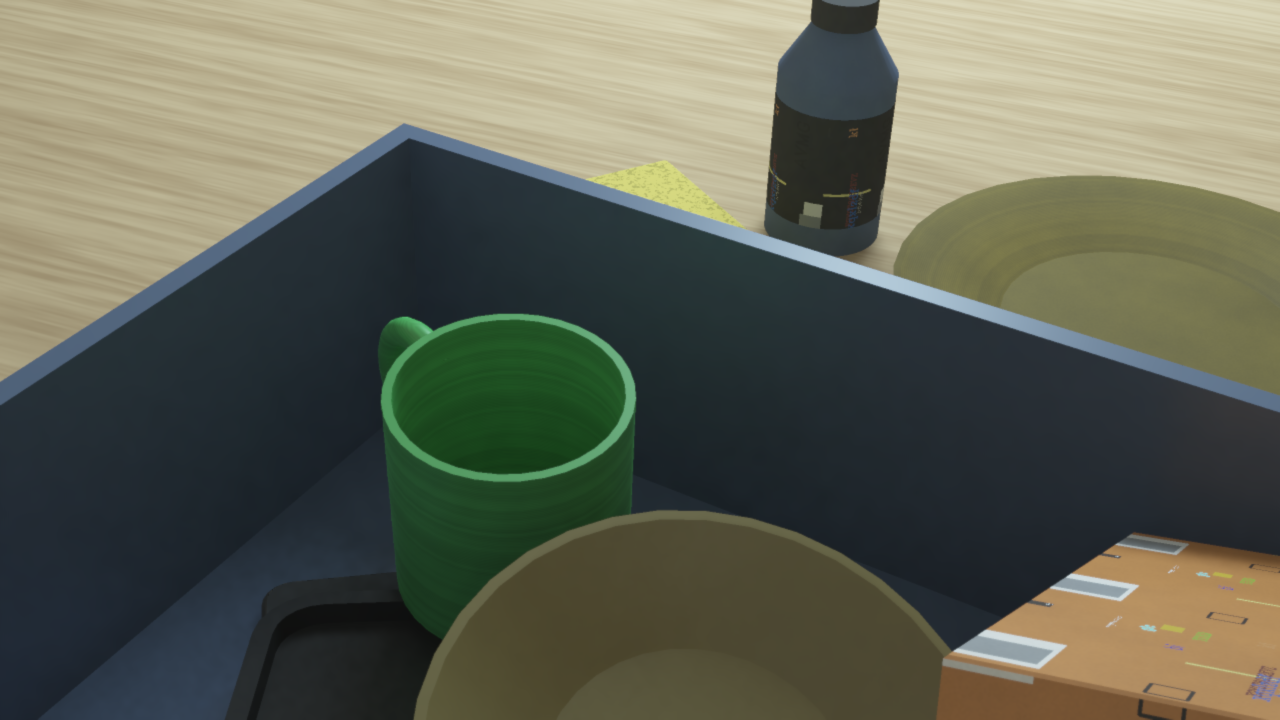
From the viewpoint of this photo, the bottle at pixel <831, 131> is seventy-five centimetres away.
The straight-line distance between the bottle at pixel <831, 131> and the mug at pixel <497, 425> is twenty-six centimetres.
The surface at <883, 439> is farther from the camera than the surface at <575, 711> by thirteen centimetres.
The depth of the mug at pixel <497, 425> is fifty-six centimetres.
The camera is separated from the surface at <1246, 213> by eighty centimetres.
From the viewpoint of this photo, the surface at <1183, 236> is seventy-nine centimetres away.
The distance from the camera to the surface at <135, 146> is eighty-five centimetres.
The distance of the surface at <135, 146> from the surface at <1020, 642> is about sixty-three centimetres.
